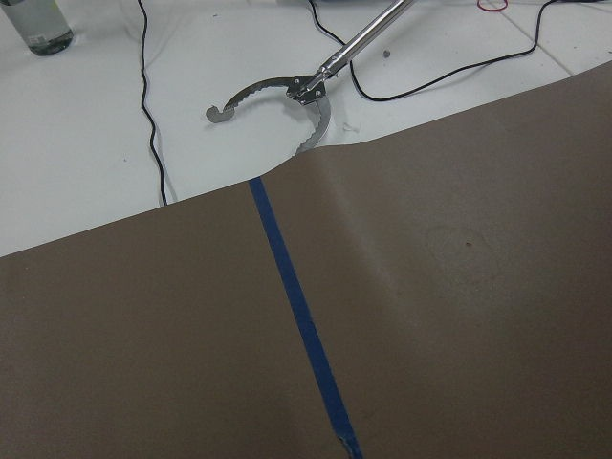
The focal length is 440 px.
The spot at pixel [537, 229] lies at roughly 30.0 cm from the camera.
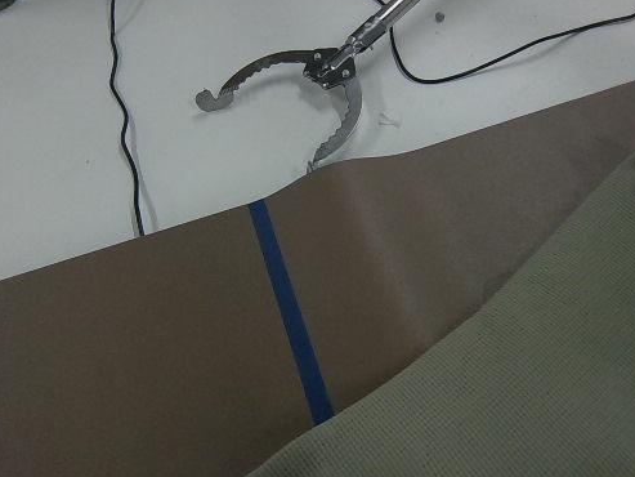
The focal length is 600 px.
The spot at pixel [293, 356] lies at roughly 29.9 cm from the camera.
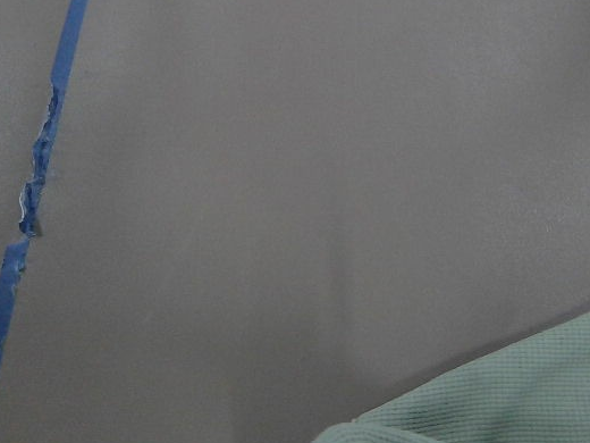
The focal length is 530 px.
The spot at pixel [318, 419] lies at roughly 22.2 cm from the camera.
